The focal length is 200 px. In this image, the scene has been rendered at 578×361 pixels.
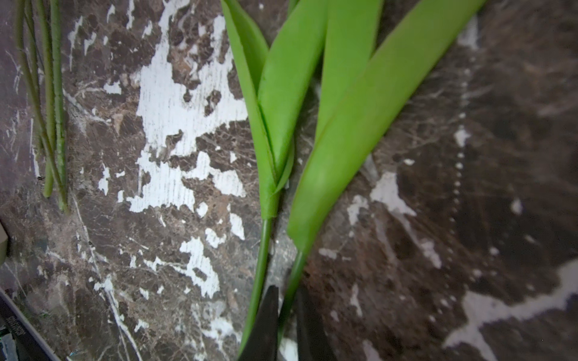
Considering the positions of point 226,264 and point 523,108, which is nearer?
point 523,108

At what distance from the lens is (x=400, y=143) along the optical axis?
7.8 cm

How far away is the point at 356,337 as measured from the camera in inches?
3.47

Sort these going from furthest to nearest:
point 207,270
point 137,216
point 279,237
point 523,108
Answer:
1. point 137,216
2. point 207,270
3. point 279,237
4. point 523,108

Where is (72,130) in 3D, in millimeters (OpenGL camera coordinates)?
(-193, 43, -181)

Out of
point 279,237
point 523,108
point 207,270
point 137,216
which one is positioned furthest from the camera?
point 137,216

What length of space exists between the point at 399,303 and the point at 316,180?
5.7 cm

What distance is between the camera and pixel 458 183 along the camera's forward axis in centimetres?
7.1

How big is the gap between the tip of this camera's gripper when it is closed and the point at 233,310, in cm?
4.2

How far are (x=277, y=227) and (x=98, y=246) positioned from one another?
0.176m

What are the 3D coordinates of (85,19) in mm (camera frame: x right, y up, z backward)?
(-162, 121, -162)

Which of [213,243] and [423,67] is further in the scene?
[213,243]

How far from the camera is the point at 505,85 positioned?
6.5 cm

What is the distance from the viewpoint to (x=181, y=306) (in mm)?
134

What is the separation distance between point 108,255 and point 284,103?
19.1 centimetres

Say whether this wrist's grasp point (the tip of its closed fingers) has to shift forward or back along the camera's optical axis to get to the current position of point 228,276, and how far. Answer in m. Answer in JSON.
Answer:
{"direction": "forward", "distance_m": 0.021}

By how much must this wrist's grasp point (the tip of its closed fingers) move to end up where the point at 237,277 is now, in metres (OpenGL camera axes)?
(-0.028, 0.000, -0.018)

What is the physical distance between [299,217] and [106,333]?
219mm

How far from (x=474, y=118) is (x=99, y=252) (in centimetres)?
26.0

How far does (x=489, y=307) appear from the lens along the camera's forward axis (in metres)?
0.069

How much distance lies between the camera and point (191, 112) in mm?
121

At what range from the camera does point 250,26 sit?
95 millimetres

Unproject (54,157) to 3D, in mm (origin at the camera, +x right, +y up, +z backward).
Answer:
(-209, 20, -181)

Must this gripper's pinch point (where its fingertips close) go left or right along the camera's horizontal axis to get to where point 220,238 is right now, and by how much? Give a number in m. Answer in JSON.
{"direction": "left", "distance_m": 0.039}

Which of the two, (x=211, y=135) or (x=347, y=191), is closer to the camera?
(x=347, y=191)

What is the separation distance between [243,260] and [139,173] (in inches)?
3.91

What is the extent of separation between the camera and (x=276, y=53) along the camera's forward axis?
81 mm
